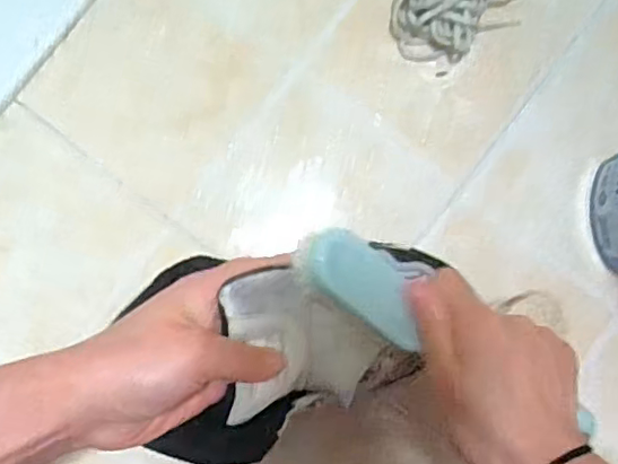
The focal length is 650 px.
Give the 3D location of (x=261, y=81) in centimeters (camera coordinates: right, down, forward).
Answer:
(-3.6, -11.3, 49.1)

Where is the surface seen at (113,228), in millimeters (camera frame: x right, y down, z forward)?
(-146, -2, 483)

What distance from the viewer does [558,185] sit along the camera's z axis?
0.49 meters

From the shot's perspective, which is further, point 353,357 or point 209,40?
point 209,40

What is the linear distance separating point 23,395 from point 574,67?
1.436 ft

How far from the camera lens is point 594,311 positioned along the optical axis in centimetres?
48.2

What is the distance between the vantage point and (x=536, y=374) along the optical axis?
1.074 ft

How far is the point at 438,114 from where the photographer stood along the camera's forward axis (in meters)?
0.49

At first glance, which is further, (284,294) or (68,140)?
(68,140)

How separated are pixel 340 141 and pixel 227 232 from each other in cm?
10.9

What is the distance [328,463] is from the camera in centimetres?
48.9

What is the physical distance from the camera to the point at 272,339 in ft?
1.10

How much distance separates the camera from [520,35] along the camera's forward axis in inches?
19.65

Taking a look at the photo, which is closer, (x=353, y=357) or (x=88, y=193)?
(x=353, y=357)

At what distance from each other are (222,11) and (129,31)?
0.234ft

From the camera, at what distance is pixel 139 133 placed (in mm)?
487

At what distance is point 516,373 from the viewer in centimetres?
32.4

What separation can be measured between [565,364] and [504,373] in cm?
4.4

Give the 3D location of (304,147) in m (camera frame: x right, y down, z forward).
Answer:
(-0.003, -0.064, 0.491)

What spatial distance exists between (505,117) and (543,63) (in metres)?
0.05

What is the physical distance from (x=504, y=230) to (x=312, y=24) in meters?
0.21
